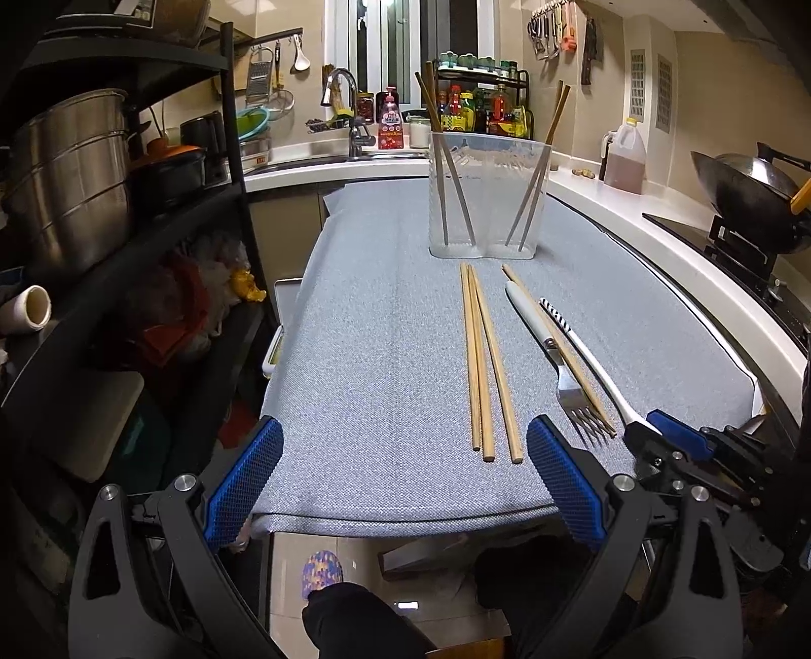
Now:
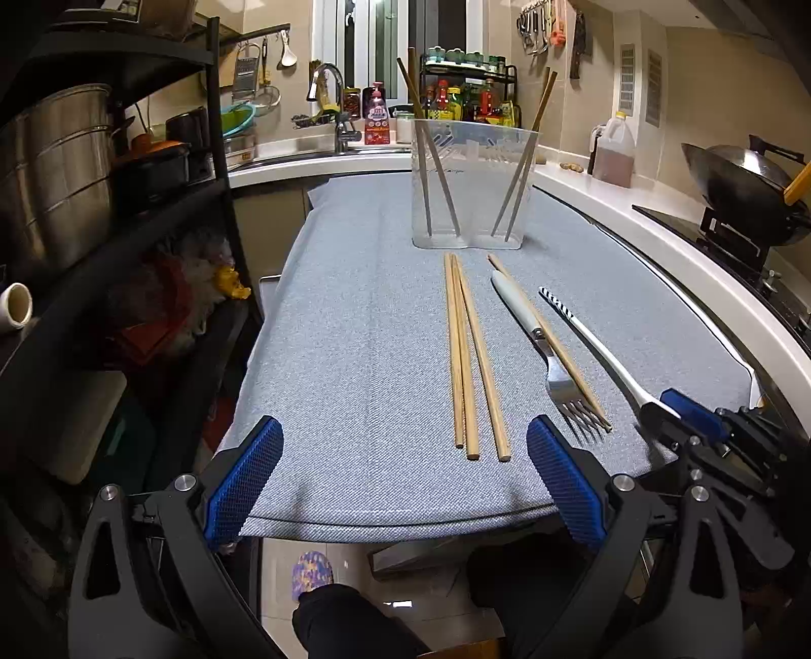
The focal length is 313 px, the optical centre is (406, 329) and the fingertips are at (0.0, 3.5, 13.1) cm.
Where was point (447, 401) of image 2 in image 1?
[465, 407]
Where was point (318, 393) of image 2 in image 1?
[344, 399]
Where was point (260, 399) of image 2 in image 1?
[288, 404]
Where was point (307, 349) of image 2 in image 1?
[332, 357]
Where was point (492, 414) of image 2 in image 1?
[506, 419]
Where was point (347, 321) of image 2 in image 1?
[370, 329]
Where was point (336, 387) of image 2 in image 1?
[361, 393]
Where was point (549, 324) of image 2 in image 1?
[559, 334]
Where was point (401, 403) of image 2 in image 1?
[422, 408]
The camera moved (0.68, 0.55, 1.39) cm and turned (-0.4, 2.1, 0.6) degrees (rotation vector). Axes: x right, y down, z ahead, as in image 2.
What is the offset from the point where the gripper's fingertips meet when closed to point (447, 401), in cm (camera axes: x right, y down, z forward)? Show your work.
Same point in image 1: (465, 407)
Lens distortion: small
Corrected for the turn = (465, 407) rotated by (0.4, -2.1, -0.6) degrees = (454, 404)
Shift in x = 454 - 447 = 7 px, too small to triangulate
Depth by eye ≈ 18.3 cm
Right of the camera = (x - centre x) * depth / focal length = (447 - 406) * 18.3 / 313 = 2.4 cm
Down from the camera = (y - centre y) * depth / focal length = (401 - 329) * 18.3 / 313 = 4.2 cm
Offset = (right, down, depth) - fingertips = (2.4, 4.2, 18.3) - (0.0, 3.5, 13.1) = (2.4, 0.7, 5.2) cm
If I closed now, would that point be between the fingertips? no
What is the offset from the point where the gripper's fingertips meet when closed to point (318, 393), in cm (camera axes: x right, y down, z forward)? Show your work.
Same point in image 1: (344, 399)
Lens distortion: too large to triangulate
Depth by eye ≈ 18.5 cm
Right of the camera ≈ -5.5 cm
Down from the camera ≈ 3.9 cm
Offset = (right, down, depth) - fingertips = (-5.5, 3.9, 18.5) - (0.0, 3.5, 13.1) = (-5.5, 0.4, 5.4) cm
If I closed now, would that point be between the fingertips? no
